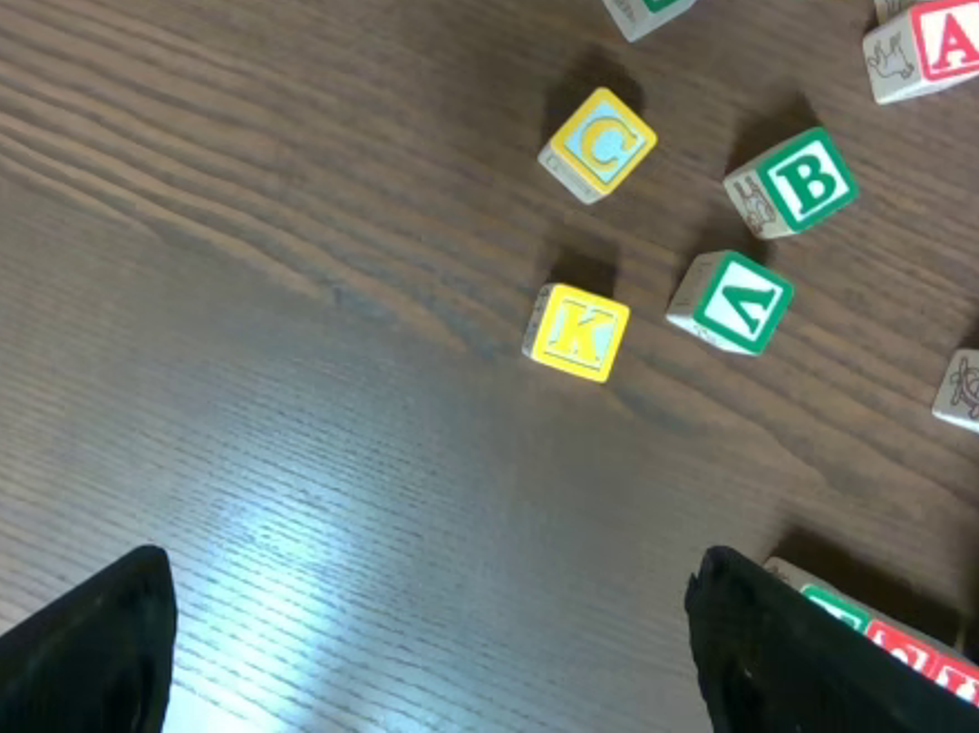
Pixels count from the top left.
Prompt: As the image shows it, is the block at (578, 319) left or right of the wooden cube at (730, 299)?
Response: left

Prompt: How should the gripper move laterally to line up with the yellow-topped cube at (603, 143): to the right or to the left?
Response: right

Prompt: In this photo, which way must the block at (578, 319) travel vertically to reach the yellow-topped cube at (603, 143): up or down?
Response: up

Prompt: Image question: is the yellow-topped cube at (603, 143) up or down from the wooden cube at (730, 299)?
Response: up

